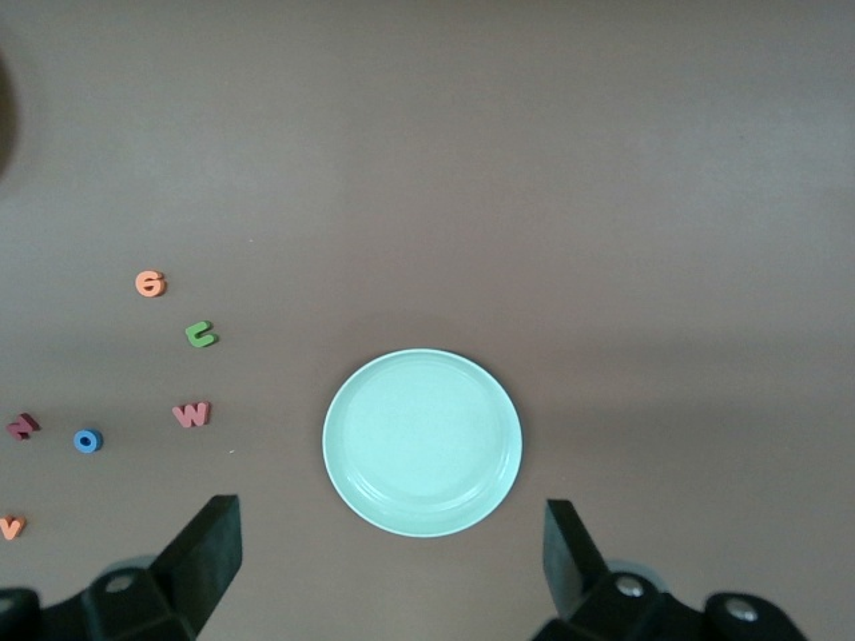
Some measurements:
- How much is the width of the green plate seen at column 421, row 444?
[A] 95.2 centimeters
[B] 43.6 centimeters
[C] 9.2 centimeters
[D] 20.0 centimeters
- [D] 20.0 centimeters
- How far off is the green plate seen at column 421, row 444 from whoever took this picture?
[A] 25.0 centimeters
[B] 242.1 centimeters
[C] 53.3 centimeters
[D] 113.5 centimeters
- [C] 53.3 centimeters
